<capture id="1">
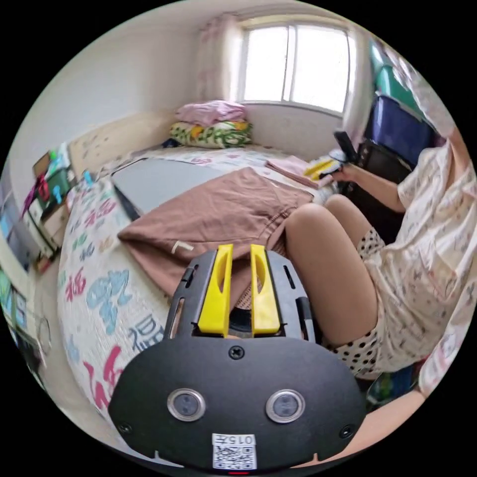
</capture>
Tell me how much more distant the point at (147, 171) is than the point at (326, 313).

29.8 inches.

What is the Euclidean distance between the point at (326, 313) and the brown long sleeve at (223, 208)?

22.1 inches.

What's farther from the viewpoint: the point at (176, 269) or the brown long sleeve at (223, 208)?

The brown long sleeve at (223, 208).

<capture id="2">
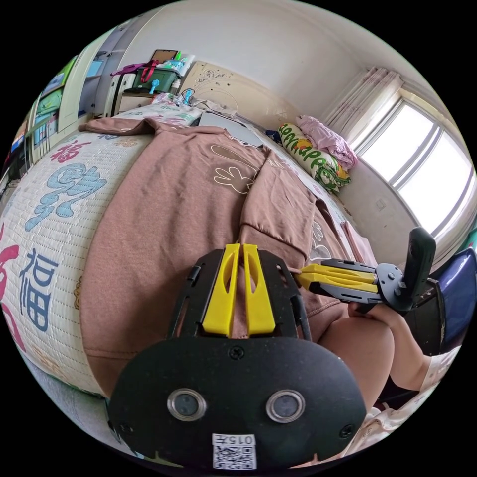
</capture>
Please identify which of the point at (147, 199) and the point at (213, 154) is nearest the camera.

The point at (147, 199).

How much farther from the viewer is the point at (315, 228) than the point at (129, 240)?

12.8 inches.

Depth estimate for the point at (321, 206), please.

27.4 inches.

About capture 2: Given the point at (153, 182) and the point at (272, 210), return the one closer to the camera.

The point at (153, 182).

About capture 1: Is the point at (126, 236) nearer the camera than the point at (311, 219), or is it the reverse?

The point at (311, 219).

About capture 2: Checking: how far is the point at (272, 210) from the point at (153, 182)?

12.9 inches.

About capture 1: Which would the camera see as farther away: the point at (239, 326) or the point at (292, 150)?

The point at (292, 150).

